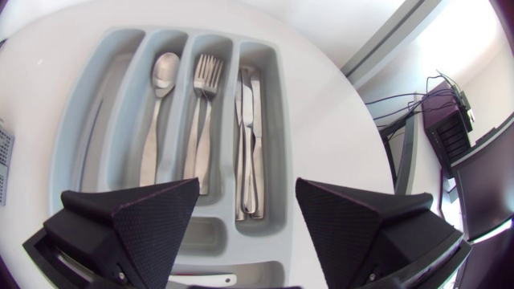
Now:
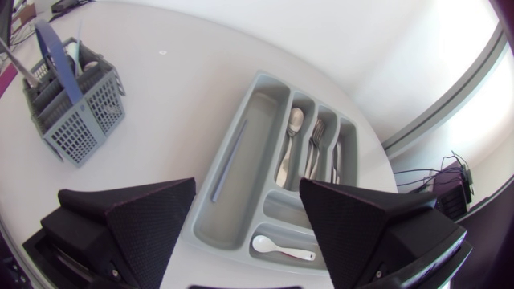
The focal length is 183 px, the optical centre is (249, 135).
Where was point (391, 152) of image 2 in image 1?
[356, 79]
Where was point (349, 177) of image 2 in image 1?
[274, 135]
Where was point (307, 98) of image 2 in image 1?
[178, 33]
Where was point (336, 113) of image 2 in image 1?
[231, 38]
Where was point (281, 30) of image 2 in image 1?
out of view
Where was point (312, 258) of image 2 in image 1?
[230, 281]
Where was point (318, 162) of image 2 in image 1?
[211, 124]
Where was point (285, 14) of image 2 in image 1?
out of view
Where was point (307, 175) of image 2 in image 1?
[190, 152]
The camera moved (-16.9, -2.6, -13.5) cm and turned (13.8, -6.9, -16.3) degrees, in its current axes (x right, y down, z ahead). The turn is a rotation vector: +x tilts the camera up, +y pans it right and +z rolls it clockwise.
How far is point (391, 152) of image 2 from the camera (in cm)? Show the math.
In image 1: (356, 79)
Lens distortion: too large to triangulate
Estimated depth ~ 49.4 cm
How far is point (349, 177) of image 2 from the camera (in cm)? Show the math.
In image 1: (274, 135)
Lens distortion: too large to triangulate
Estimated depth ~ 34.8 cm
